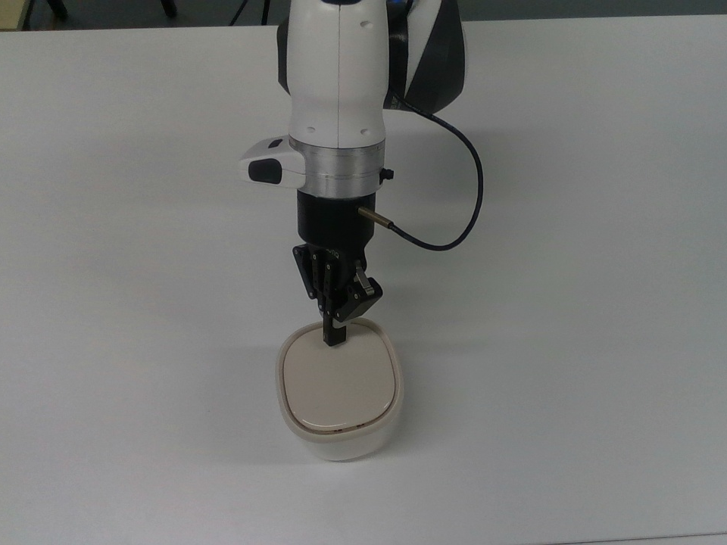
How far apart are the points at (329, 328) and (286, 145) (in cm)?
20.0
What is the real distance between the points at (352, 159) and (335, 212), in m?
0.055
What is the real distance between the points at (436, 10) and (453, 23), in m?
0.021
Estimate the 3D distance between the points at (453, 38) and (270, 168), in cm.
21.2
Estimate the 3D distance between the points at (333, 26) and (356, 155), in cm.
10.8
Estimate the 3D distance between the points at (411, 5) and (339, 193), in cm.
20.6
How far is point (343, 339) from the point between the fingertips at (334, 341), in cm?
1.5
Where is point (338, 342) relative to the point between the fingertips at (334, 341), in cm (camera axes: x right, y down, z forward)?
0.6, -0.1, -1.5
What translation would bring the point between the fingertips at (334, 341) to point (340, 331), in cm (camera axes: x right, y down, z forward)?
0.9, -1.2, -2.0
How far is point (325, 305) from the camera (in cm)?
70.0
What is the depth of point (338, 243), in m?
0.630
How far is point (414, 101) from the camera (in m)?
0.665
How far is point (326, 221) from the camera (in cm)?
62.1
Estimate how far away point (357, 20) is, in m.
0.538
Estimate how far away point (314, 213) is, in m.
0.620
